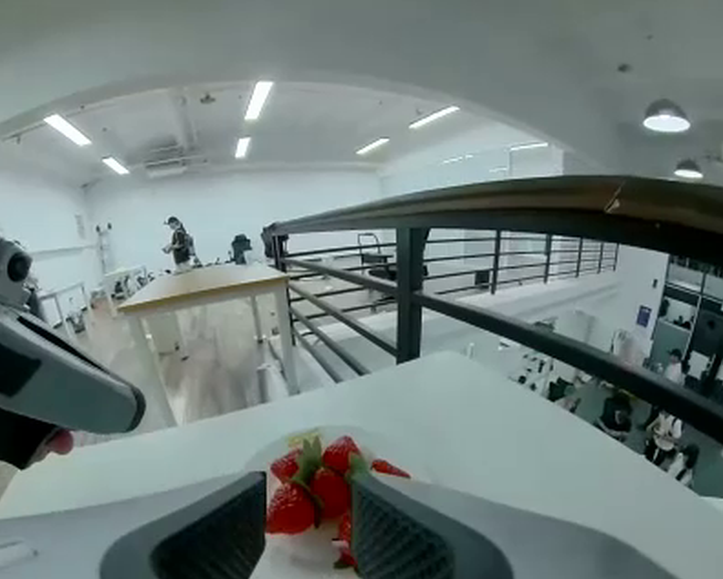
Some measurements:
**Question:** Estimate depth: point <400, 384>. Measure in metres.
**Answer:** 0.32 metres

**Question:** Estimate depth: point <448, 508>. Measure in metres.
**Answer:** 0.07 metres

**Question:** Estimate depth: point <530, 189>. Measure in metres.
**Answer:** 0.38 metres

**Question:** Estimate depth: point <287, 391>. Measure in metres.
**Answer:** 1.60 metres

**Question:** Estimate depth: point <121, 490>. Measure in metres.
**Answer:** 0.14 metres

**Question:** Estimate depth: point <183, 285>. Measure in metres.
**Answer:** 1.28 metres

